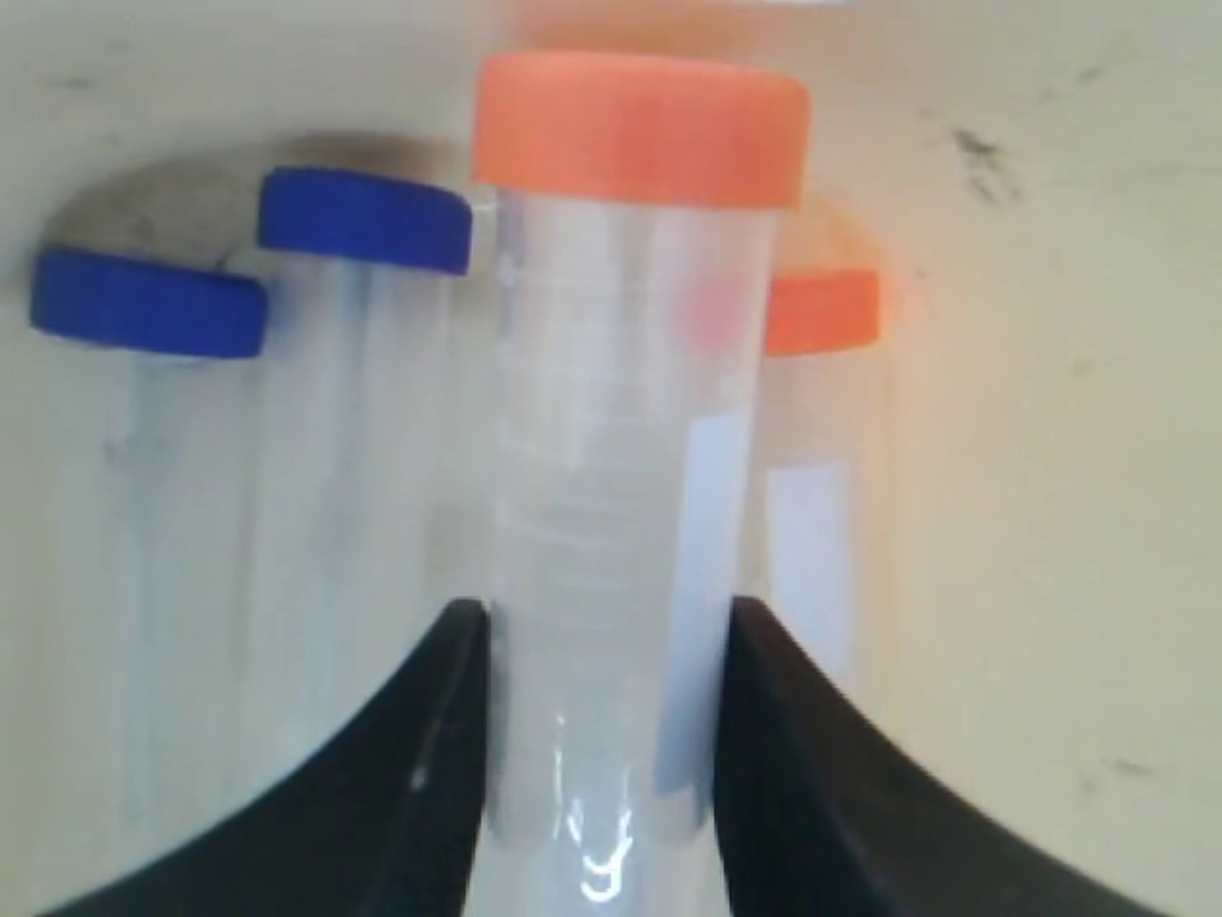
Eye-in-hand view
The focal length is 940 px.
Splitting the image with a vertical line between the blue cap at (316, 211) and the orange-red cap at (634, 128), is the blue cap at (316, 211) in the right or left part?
left
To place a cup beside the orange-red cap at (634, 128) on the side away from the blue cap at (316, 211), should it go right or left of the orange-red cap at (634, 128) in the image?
right
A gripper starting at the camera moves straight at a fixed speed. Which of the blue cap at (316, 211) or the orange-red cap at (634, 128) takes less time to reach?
the orange-red cap
